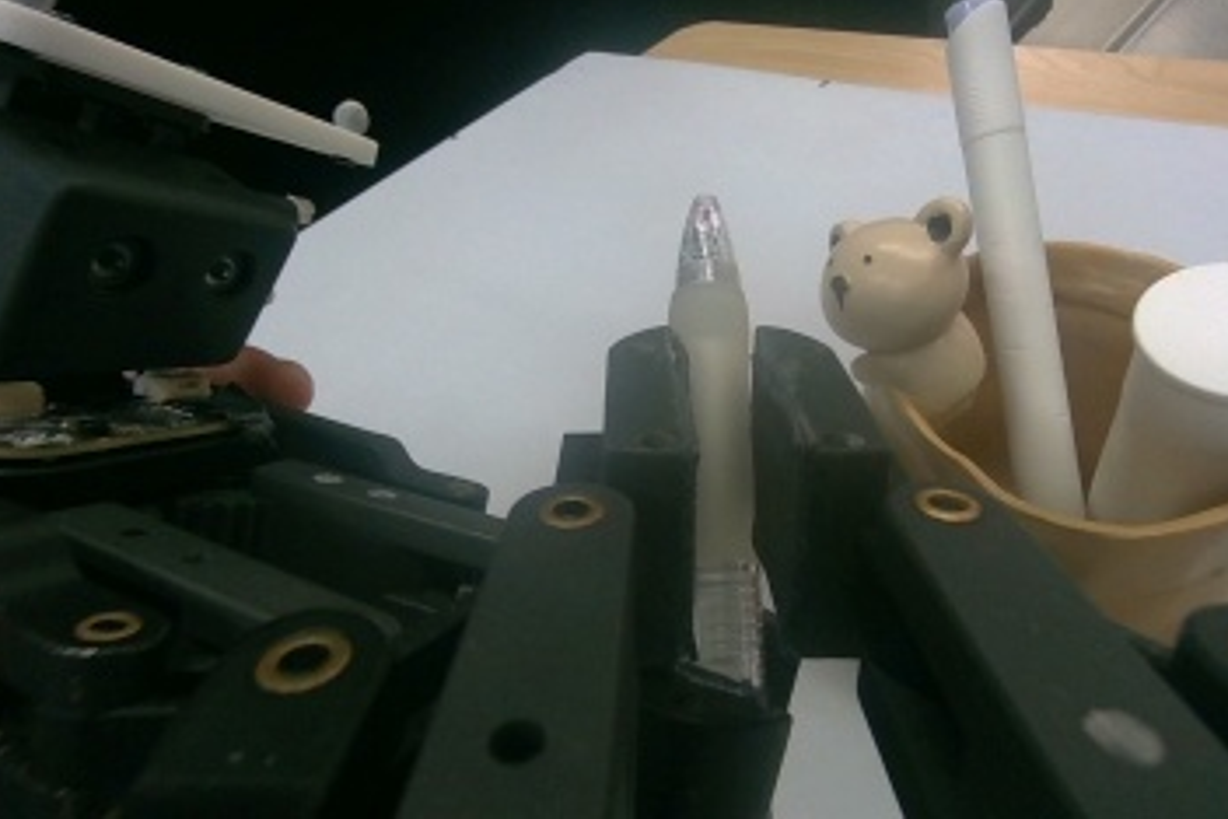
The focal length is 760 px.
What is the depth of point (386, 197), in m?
0.441
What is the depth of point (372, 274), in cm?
38.1
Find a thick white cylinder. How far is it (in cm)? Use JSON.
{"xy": [1226, 383], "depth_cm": 10.5}
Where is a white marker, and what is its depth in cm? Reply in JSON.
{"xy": [1012, 243], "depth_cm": 15.1}
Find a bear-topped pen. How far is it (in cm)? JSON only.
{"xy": [900, 295], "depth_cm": 13.3}
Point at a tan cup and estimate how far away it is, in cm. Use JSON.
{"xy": [1128, 540], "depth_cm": 11.5}
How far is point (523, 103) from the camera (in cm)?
49.8
